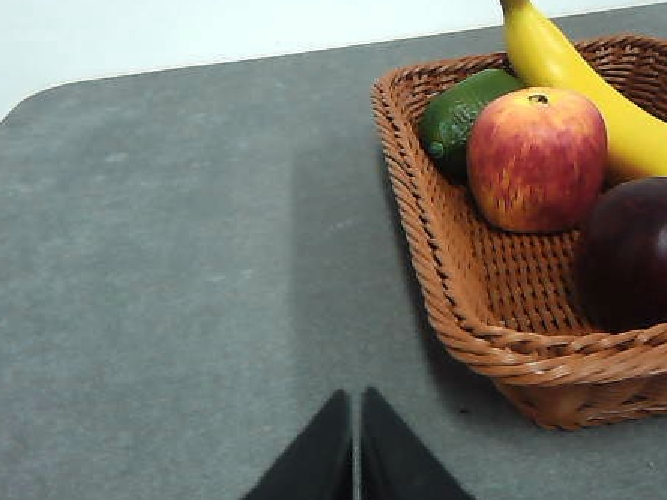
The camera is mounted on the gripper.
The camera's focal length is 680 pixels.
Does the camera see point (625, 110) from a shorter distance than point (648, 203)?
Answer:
No.
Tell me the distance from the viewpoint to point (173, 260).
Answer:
Roughly 392 mm.
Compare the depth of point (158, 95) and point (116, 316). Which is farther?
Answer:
Point (158, 95).
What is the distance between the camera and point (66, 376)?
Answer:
Roughly 318 mm.
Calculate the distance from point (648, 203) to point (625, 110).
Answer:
Roughly 125 mm.
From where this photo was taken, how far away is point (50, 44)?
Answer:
Roughly 679 mm.
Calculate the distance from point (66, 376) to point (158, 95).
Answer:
Roughly 383 mm.
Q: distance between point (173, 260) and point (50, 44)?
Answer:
Roughly 400 mm.
